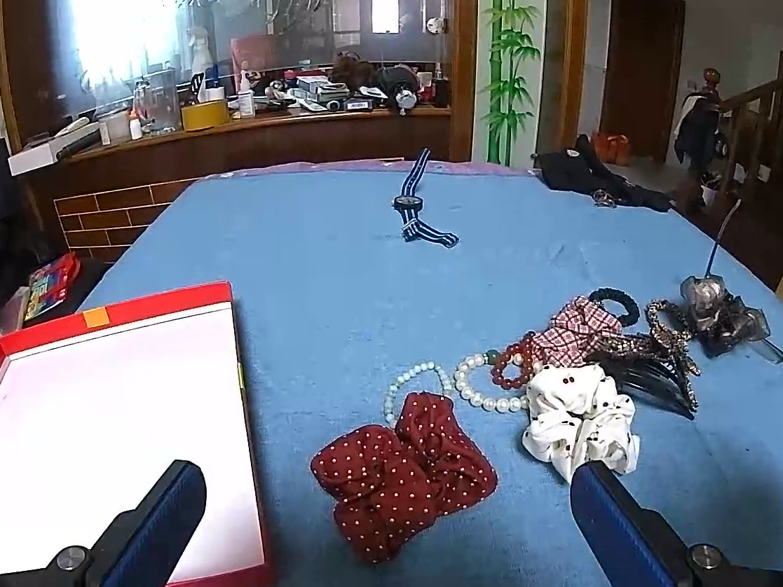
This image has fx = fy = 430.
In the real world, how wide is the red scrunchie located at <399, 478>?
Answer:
~8.3 cm.
